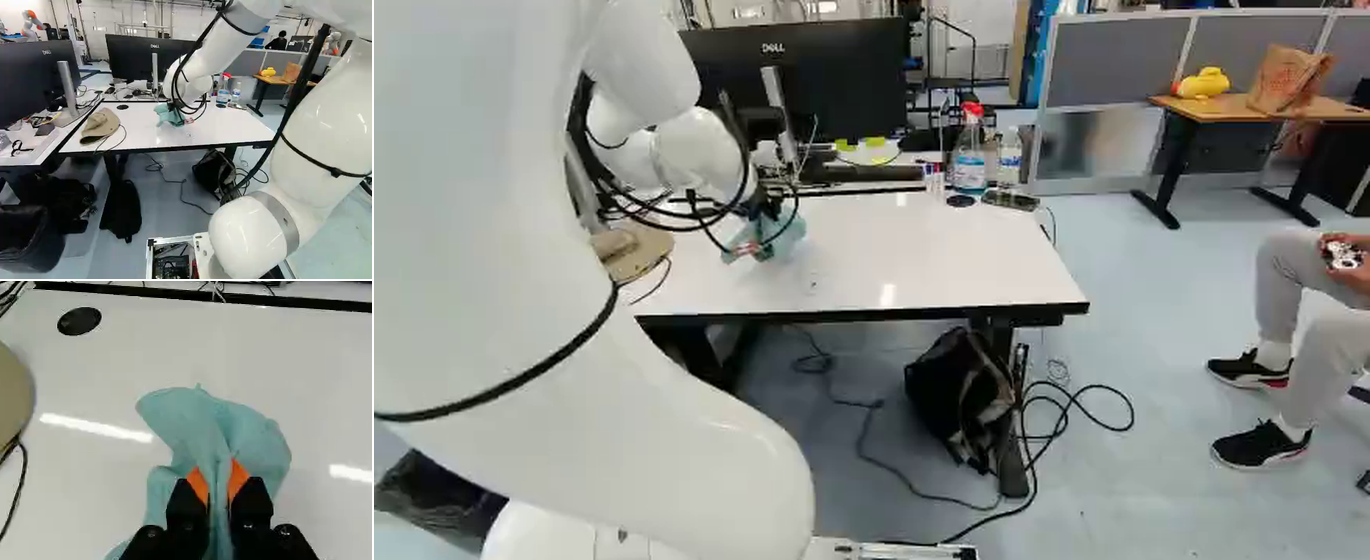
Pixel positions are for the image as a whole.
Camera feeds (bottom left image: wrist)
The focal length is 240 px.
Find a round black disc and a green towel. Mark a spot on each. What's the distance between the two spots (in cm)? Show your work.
Round black disc: pixel (78, 319), depth: about 49.4 cm
Green towel: pixel (216, 422), depth: about 16.4 cm
Gap across the image: about 36.3 cm
Depth gap = 49.4 - 16.4 = 33.0 cm
Distance = sqrt(gap across the image^2 + depth gap^2) = sqrt(36.3^2 + 33.0^2) = 49.1 cm
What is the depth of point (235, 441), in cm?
16.5
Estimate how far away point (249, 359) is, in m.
0.42
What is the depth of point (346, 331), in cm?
44.3
